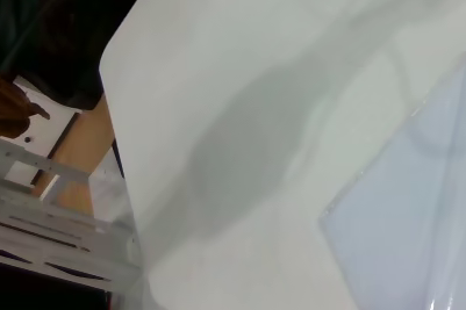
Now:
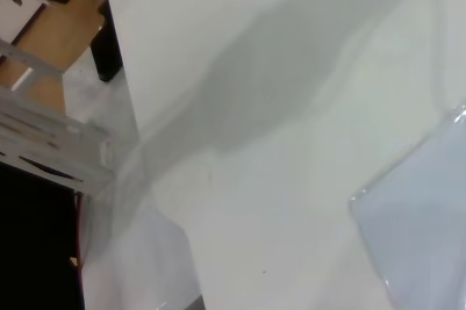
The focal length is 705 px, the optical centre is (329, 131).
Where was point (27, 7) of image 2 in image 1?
[58, 119]
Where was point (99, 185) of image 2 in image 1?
[127, 282]
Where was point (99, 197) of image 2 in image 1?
[129, 295]
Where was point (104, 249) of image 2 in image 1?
out of view
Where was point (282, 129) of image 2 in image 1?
[265, 199]
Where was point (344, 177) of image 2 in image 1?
[325, 240]
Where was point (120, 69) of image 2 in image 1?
hidden
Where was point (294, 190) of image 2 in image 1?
[279, 261]
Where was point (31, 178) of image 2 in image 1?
[59, 283]
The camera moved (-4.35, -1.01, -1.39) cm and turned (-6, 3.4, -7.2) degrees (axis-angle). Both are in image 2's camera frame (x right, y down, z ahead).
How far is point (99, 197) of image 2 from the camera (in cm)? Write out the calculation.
Match in image 1: (129, 295)
Lens distortion: small
Without the rotation = (129, 295) rotated by (6, -3.4, 7.2) degrees = (72, 192)
Parallax in x = 72 - 99 = -27 px
Pixels from centre = 72 - 329 = -257 px
Depth = (focal length · move right - pixels from centre · move ahead) / parallax = (705 · (-4.35) - (-257) · (-1.39)) / (-27) = (-3066.75 - 357.23) / (-27) = -3423.98 / (-27) = 126.8 cm
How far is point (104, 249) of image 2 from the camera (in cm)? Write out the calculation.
Match in image 1: out of view, so can't triangulate
Estimated depth ≈ 120.3 cm
